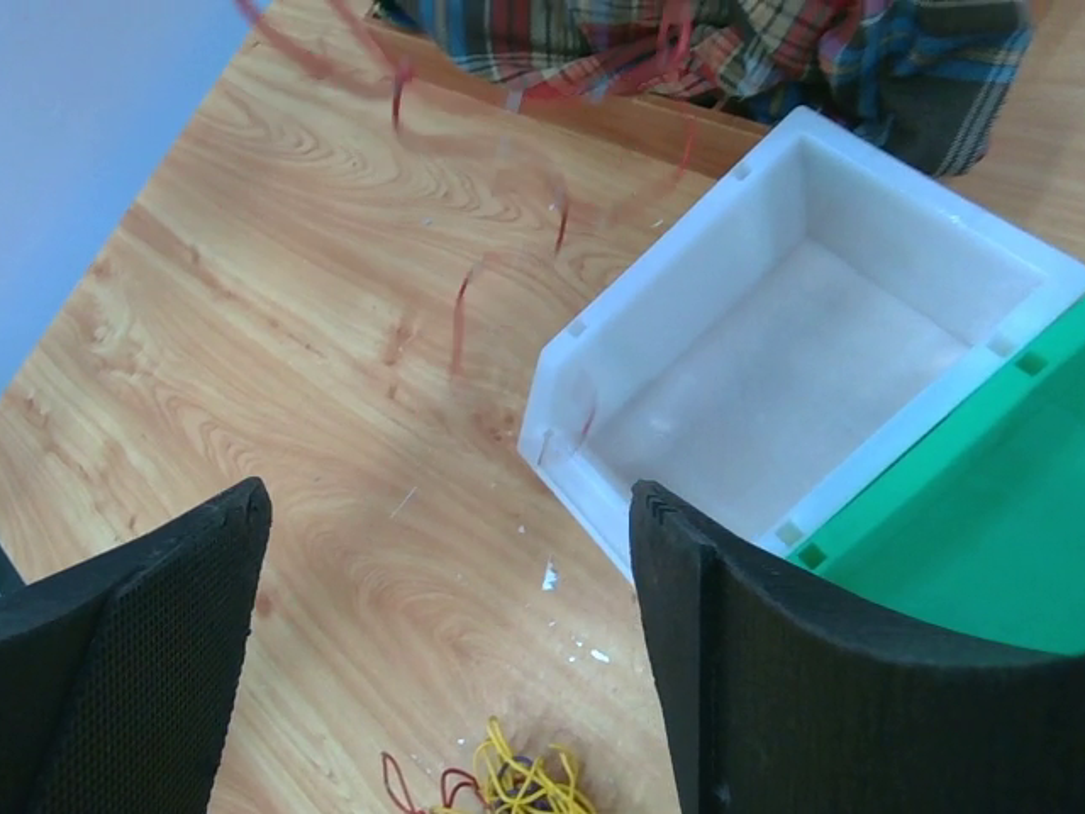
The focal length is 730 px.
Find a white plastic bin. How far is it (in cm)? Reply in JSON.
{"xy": [828, 304], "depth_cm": 33.1}
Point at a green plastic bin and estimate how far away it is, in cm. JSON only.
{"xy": [1023, 535], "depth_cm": 27.2}
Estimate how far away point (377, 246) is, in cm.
46.7
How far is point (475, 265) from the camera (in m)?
0.428
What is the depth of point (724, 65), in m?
0.301
